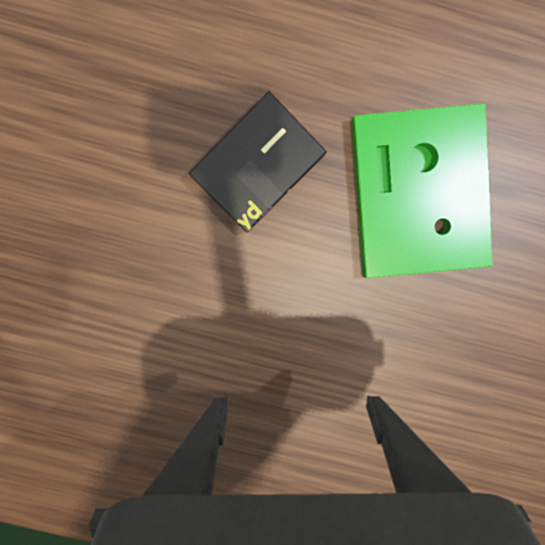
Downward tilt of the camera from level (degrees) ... 85
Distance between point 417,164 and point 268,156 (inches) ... 3.2
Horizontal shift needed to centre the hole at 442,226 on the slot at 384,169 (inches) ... 1.7
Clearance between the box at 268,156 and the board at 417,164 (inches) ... 0.6
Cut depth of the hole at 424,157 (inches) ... 0.3
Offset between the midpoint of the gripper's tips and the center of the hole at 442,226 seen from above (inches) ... 4.3
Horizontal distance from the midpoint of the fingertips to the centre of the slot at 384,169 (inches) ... 4.5
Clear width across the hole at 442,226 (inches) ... 0.4
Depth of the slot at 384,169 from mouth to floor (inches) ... 0.2
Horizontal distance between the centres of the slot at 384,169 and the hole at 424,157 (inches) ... 0.8
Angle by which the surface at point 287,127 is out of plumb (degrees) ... 90
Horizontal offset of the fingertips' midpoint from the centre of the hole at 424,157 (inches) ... 5.0
